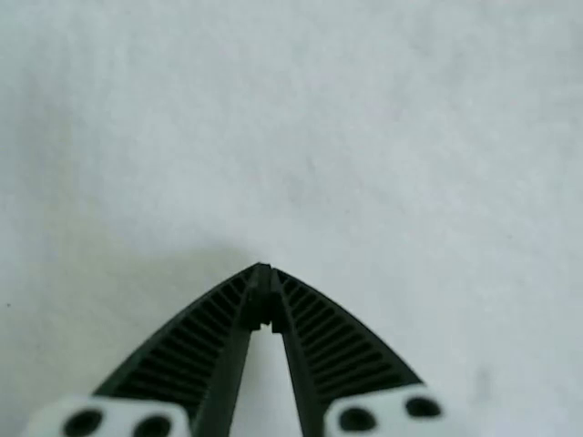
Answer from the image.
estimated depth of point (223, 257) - 14.2 centimetres
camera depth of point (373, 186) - 14.1 centimetres
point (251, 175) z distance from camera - 14.5 centimetres
